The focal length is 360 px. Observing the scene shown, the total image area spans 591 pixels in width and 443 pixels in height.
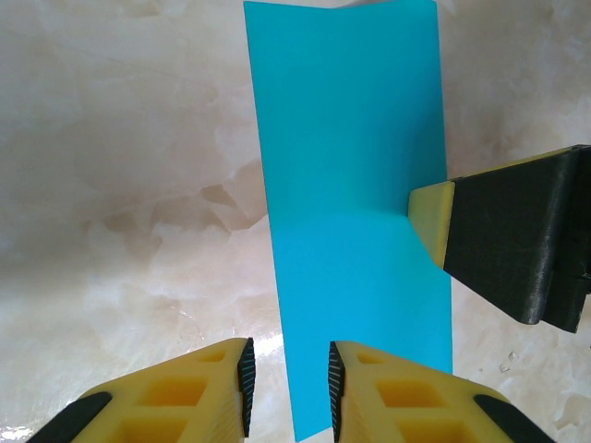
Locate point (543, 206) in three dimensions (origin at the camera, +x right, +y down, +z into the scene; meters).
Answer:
(0.082, -0.006, 0.116)

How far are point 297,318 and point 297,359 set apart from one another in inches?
0.78

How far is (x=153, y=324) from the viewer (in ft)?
0.460

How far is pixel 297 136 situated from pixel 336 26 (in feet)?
0.174

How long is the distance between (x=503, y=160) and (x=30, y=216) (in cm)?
23.9

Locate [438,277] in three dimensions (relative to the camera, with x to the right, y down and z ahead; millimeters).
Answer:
(83, 30, 203)

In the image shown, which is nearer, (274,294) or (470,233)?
(470,233)

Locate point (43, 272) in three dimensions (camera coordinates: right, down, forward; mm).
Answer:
(-84, 16, 123)

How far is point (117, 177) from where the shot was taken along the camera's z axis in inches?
5.12

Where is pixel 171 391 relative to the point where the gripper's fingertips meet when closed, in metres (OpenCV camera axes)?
(-0.024, -0.001, -0.022)

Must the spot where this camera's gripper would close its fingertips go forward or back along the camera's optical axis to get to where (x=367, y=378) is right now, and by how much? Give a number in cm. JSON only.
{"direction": "back", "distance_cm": 2.4}

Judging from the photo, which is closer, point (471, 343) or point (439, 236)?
point (439, 236)

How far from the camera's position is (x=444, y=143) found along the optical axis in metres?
0.195

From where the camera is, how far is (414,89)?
0.183 m

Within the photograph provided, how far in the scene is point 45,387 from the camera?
0.415 ft

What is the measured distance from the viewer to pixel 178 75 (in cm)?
13.5

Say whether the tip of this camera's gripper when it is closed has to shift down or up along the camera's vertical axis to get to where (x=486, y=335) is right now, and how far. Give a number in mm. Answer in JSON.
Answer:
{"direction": "down", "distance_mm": 35}

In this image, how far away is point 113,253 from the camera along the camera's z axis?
13.2 centimetres

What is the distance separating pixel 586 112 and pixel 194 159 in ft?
0.890

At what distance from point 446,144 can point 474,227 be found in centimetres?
7.9

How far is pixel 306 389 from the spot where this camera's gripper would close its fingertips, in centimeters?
9.1

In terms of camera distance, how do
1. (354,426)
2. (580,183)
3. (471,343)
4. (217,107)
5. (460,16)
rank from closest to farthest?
(354,426), (580,183), (217,107), (460,16), (471,343)

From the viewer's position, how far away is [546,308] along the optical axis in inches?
5.01

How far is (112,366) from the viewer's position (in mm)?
135

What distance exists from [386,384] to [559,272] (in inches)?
3.62

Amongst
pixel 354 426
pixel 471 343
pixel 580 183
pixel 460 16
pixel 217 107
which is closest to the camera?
pixel 354 426

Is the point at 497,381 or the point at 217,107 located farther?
the point at 497,381
